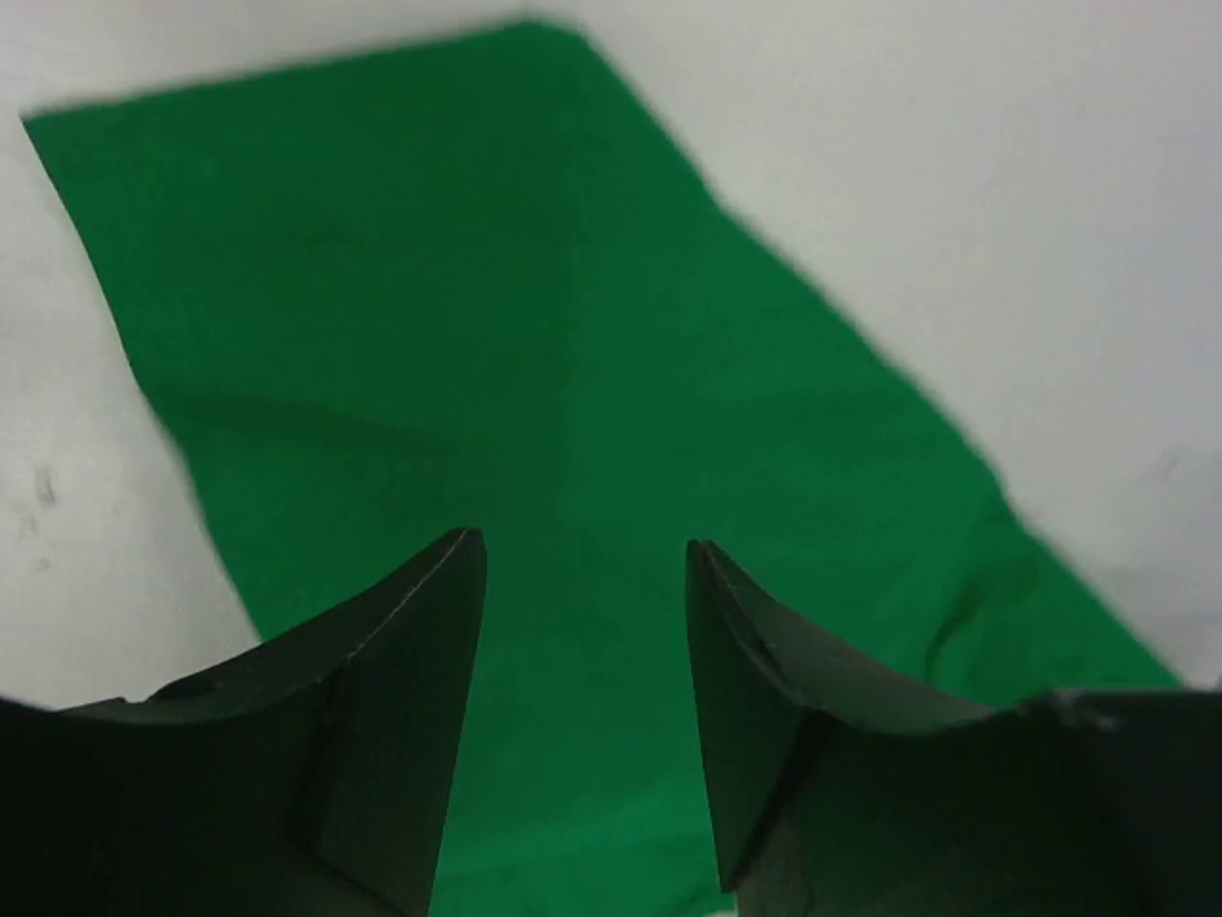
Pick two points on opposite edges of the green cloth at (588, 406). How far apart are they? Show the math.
Actual size ≈ 23.5 cm
Opposite edges: (234, 582), (818, 293)
Size in pixels = √((818 - 234)² + (582 - 293)²) = 652 px
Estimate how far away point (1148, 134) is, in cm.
33.6
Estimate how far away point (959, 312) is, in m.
0.33
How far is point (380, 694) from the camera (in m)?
0.09
